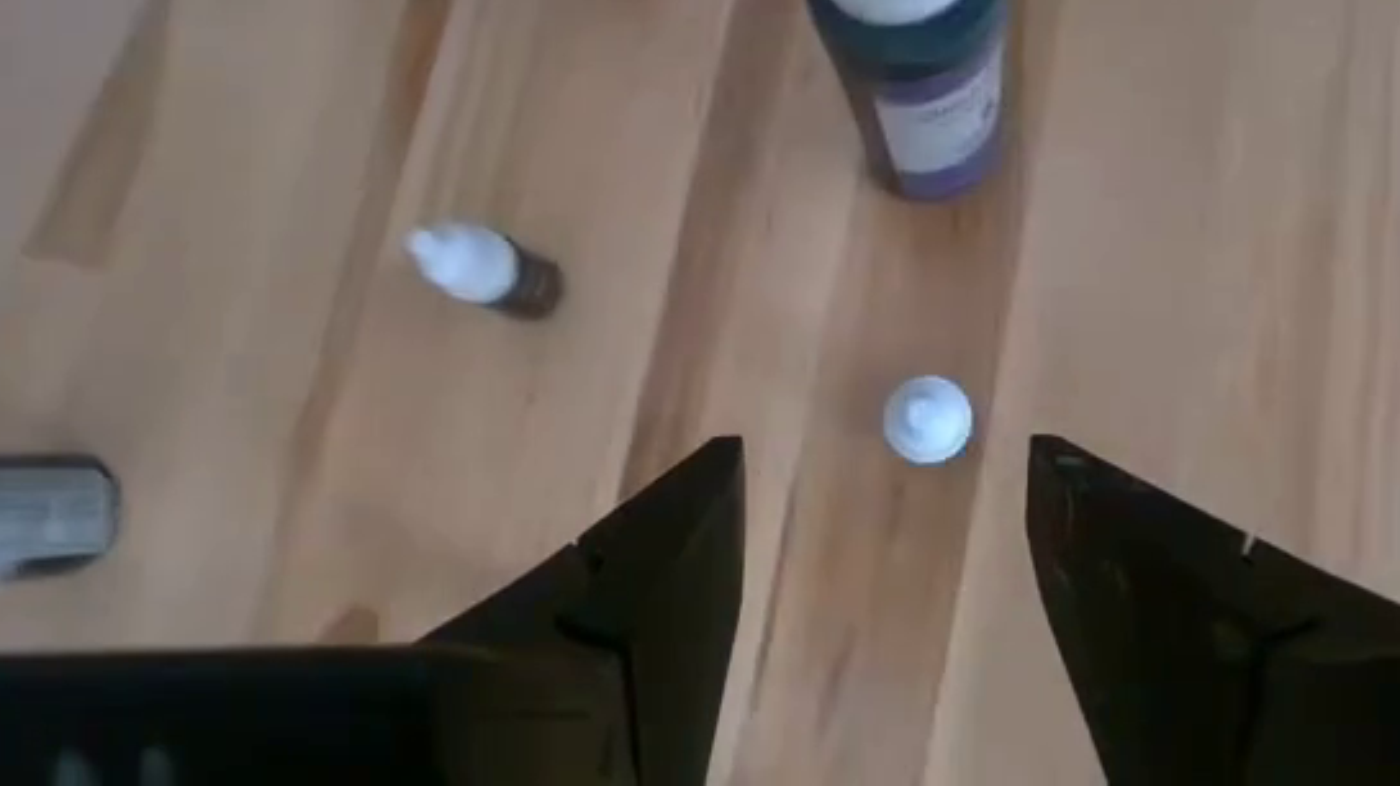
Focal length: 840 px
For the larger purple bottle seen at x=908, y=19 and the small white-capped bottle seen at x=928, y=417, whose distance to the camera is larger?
the small white-capped bottle
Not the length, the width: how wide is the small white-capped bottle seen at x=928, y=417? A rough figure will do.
2 centimeters
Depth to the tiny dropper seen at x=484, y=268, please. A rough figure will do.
19 centimeters
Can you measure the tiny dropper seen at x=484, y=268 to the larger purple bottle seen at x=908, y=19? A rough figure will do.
12 centimeters
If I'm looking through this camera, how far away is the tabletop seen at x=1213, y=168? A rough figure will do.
20 centimeters
